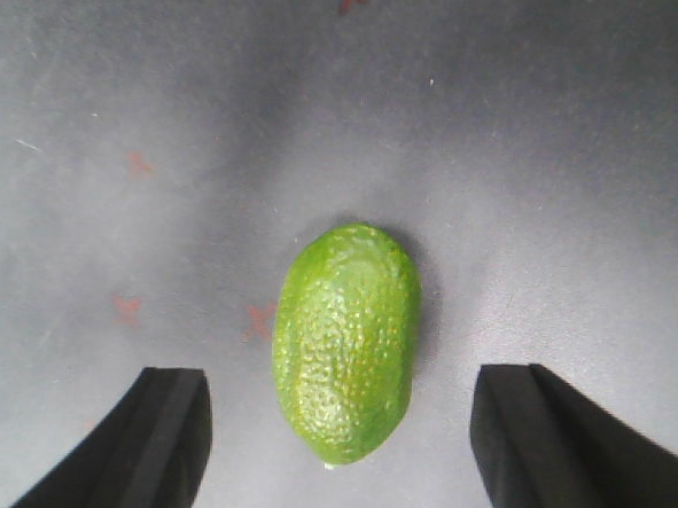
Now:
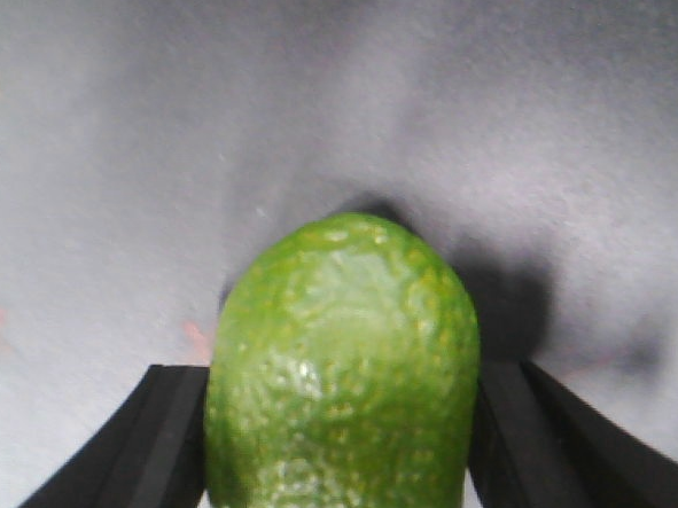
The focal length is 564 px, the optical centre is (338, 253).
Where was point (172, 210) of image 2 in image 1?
[246, 239]
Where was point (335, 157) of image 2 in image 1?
[340, 210]
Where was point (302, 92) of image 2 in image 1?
[322, 175]
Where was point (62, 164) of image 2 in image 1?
[185, 213]
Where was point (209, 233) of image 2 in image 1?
[266, 252]
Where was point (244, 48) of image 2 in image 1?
[292, 152]
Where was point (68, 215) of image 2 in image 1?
[184, 242]
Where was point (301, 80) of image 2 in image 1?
[322, 169]
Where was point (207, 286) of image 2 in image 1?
[263, 284]
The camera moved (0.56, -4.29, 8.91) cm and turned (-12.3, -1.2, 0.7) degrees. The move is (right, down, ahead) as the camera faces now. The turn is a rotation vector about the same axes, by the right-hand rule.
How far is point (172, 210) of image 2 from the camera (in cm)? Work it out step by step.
Same point in image 1: (246, 239)
Lens distortion: small
Without the rotation = (246, 239) rotated by (12.3, 1.2, -0.7) degrees = (255, 117)
Shift in y = 117 - 210 = -93 px
Pixels from centre = 117 - 253 = -136 px
Depth = (focal length · move down - pixels from centre · move ahead) / shift = (564 · (-4.29) - (-136) · 8.91) / (-93) = (-2419.56 - (-1211.76)) / (-93) = -1207.8 / (-93) = 13.0 cm
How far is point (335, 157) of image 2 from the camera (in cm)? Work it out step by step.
Same point in image 1: (340, 210)
Lens distortion: small
Without the rotation = (340, 210) rotated by (12.3, 1.2, -0.7) degrees = (351, 84)
Shift in y = 84 - 157 = -73 px
Pixels from centre = 84 - 253 = -169 px
Depth = (focal length · move down - pixels from centre · move ahead) / shift = (564 · (-4.29) - (-169) · 8.91) / (-73) = (-2419.56 - (-1505.79)) / (-73) = -913.77 / (-73) = 12.5 cm
